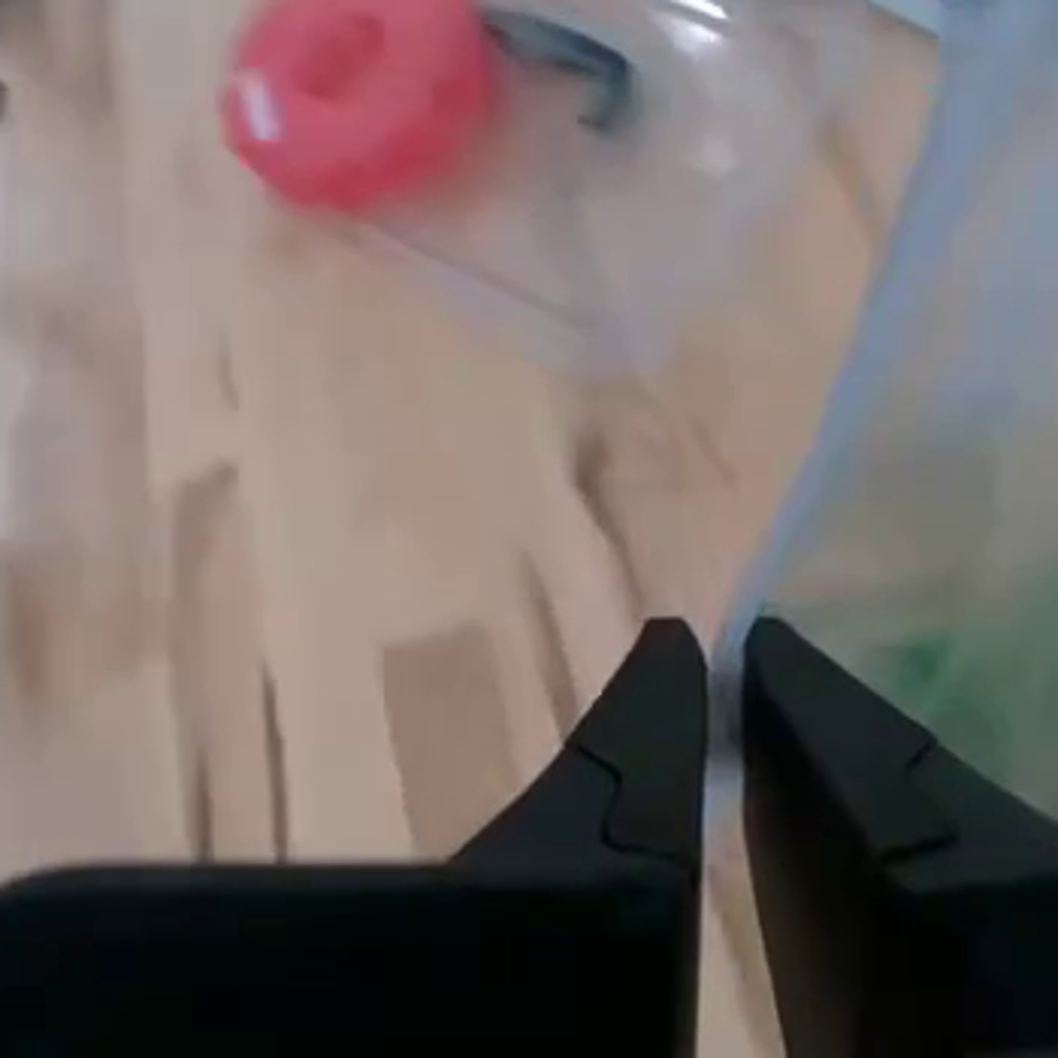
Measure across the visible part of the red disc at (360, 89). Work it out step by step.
Real size: about 12.1 cm
Edges: (228, 89), (491, 89)
Apparent size = 491 - 228 = 263 px
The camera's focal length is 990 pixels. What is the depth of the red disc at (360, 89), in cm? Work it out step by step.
Distance from the camera = focal length * real size / apparent size = 990 * 12.1 / 263 = 45.5 cm
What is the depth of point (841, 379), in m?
0.350
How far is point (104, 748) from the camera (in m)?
0.388
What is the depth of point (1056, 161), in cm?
35.5
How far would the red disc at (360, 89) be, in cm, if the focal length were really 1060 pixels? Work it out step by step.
Distance from the camera = focal length * real size / apparent size = 1060 * 12.1 / 263 = 48.8 cm
